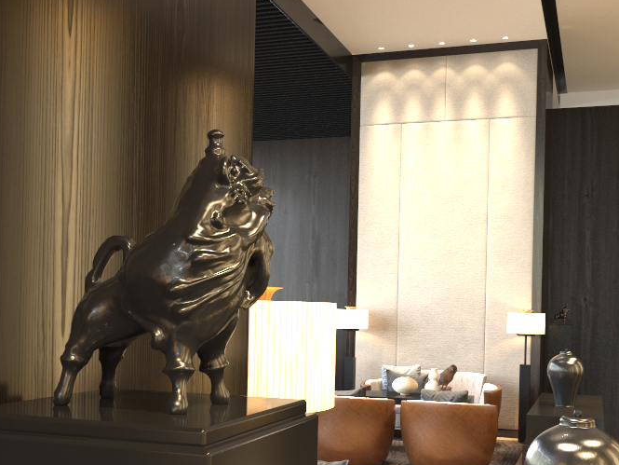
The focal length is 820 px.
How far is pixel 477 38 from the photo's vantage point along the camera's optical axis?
8.87m

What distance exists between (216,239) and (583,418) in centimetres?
207

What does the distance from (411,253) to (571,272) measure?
3.41 metres

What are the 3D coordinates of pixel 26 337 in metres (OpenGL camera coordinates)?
(-0.29, -0.11, -0.83)

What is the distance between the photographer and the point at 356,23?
8.51m

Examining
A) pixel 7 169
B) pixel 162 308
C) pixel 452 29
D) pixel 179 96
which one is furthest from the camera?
pixel 452 29

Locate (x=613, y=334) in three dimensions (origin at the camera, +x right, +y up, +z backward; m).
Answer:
(4.15, -1.38, -11.12)

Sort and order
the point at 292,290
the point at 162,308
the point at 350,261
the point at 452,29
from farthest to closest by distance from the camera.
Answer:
the point at 292,290 → the point at 350,261 → the point at 452,29 → the point at 162,308

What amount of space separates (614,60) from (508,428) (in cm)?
470

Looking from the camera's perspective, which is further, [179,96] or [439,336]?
[439,336]

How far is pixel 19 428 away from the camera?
2.06 ft

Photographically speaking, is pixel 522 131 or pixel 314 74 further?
pixel 314 74

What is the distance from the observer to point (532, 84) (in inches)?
348

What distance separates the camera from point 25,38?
0.84 m

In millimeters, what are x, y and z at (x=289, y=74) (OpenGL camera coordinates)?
(-229, 1758, -9444)

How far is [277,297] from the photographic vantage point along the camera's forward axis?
41.9ft

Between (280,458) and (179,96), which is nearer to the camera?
(280,458)

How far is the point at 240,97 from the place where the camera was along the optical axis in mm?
1340

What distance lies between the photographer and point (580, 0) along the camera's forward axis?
8.32 meters

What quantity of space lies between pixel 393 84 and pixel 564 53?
222 centimetres

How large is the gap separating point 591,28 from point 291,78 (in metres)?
3.31

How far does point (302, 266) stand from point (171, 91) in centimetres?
1159

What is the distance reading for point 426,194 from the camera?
9.10m
